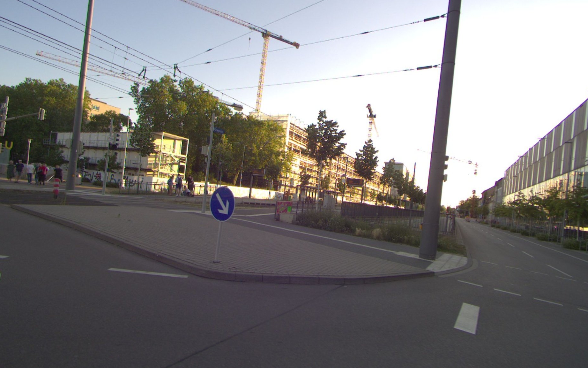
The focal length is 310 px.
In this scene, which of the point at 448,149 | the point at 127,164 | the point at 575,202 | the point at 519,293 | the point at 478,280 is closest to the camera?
the point at 519,293

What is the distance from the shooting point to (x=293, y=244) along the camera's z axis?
8393 mm

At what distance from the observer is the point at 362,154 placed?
87.5 feet

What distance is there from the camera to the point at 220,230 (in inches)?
359

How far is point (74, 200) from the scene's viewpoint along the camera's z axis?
1461 centimetres

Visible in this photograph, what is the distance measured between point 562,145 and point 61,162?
270 feet

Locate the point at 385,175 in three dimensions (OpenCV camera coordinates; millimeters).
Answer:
(10379, -901, 35602)

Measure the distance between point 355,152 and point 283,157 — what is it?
4546 cm

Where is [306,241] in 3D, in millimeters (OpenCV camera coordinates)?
(380, 1729, 9810)

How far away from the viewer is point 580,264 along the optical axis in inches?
621

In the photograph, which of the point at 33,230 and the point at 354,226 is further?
the point at 354,226

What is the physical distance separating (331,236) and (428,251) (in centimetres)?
386

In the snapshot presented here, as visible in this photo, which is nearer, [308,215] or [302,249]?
[302,249]

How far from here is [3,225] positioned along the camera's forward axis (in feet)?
22.7

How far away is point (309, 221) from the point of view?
50.0 ft

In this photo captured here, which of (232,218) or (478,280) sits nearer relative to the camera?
(232,218)

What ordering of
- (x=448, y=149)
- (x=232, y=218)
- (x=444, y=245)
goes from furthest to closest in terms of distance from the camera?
(x=444, y=245)
(x=448, y=149)
(x=232, y=218)

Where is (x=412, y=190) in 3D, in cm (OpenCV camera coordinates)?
(1989, 100, 5272)

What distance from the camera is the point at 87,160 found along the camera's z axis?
52021 mm

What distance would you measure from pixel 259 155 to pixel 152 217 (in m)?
64.8

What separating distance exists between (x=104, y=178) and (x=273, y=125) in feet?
114

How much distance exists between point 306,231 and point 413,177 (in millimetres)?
49422

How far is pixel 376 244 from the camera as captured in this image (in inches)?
465
